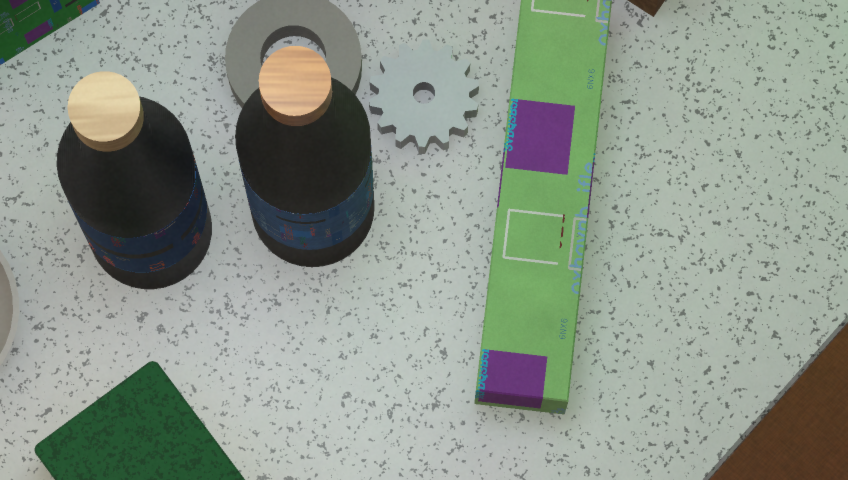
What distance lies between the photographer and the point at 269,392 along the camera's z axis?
1499 millimetres

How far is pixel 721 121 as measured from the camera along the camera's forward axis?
1528 millimetres

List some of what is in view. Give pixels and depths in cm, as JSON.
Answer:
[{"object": "box", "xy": [543, 205], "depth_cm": 148.0}]

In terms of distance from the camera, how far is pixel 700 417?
1.497m

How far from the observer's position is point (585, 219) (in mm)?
1478

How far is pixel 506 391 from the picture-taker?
1461mm

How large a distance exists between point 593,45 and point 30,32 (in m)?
0.273

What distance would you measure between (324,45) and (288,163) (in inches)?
6.91

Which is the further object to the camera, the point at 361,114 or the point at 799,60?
the point at 799,60

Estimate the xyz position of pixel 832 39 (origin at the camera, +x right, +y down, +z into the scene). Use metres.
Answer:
(0.201, -0.099, 1.537)

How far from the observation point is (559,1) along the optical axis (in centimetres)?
150.1

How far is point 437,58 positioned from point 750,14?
157 mm

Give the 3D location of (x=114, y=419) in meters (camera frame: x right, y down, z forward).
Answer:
(-0.144, 0.084, 1.458)

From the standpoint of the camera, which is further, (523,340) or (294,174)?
(523,340)

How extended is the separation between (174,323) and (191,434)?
2.82 inches

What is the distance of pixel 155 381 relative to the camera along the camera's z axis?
1.462 m

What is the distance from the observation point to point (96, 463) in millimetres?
1454
